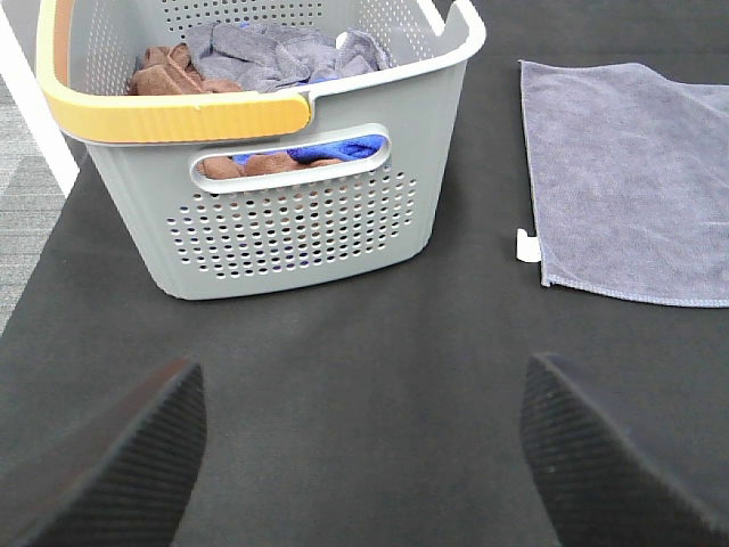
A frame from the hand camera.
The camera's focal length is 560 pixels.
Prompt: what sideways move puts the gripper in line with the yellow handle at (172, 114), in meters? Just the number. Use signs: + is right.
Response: -0.095

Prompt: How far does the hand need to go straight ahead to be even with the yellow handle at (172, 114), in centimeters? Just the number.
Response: 19.8

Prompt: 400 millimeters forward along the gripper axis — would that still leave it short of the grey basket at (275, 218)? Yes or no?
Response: no

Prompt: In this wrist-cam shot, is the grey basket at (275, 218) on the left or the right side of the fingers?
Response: left

